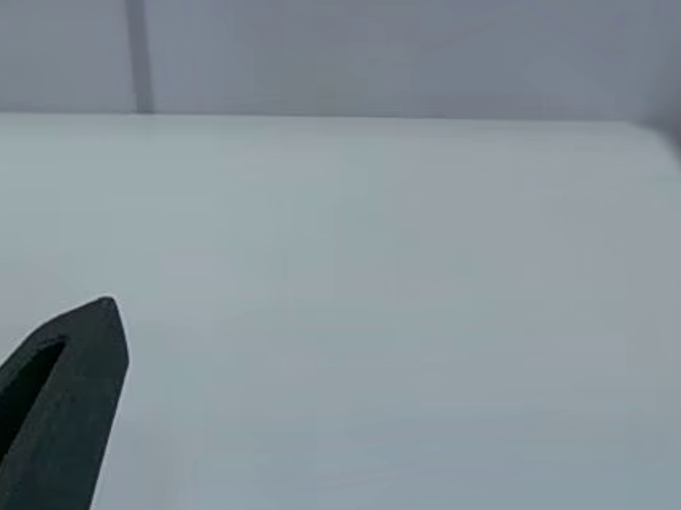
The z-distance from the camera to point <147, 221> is 23 inches.
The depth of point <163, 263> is 22 inches.
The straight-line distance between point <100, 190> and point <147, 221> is 2 inches.
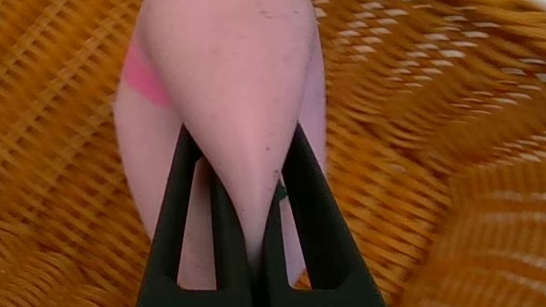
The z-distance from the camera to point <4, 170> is 9 inches.
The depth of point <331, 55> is 9 inches.
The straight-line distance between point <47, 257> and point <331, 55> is 5 inches.
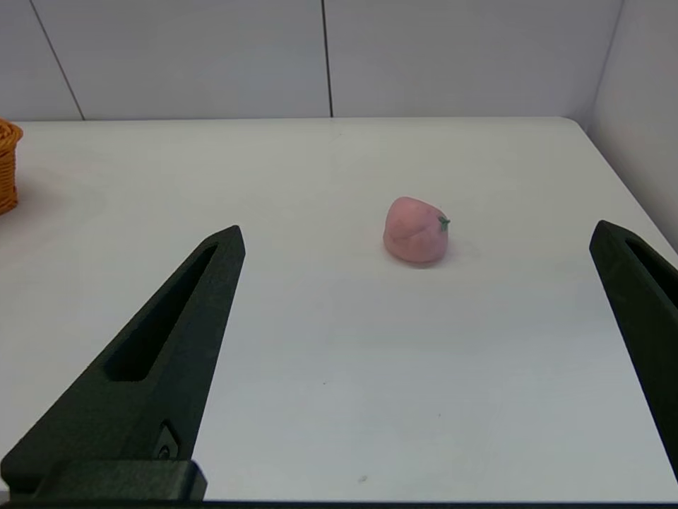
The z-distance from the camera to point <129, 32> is 24 inches.
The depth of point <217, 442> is 11 inches.
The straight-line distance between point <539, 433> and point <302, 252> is 10 inches.
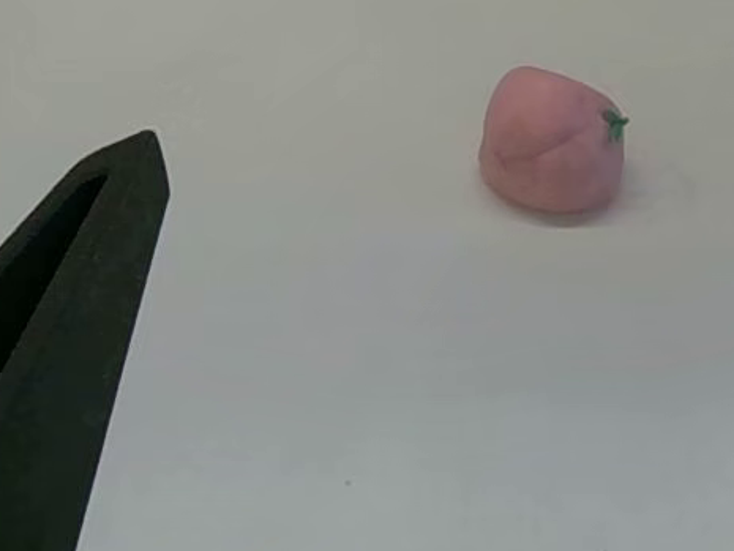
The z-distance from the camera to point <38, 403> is 4 inches.
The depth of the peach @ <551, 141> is 14 inches.
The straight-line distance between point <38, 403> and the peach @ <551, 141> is 12 inches.
